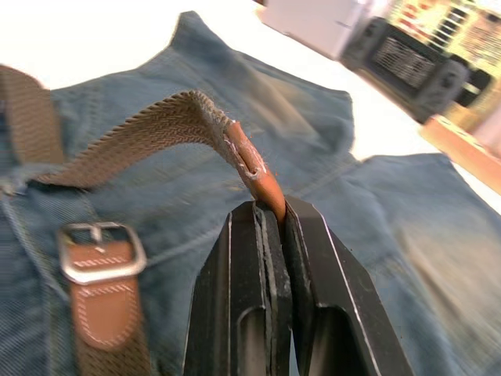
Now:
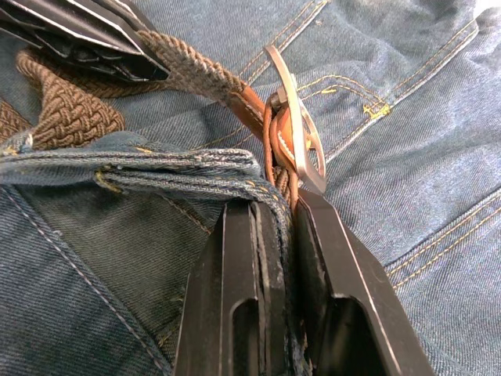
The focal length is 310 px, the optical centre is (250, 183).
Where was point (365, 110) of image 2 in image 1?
hidden
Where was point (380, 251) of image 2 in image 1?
hidden
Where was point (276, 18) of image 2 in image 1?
hidden
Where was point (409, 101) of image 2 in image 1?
hidden
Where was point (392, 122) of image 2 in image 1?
hidden
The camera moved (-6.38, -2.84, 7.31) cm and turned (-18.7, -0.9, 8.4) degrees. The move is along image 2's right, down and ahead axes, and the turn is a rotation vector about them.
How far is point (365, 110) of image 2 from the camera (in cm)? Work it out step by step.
Same point in image 1: hidden, so can't triangulate
Estimated depth ≈ 18.3 cm
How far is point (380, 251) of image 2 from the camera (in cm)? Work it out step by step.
Same point in image 1: hidden, so can't triangulate
Estimated depth ≈ 14.1 cm
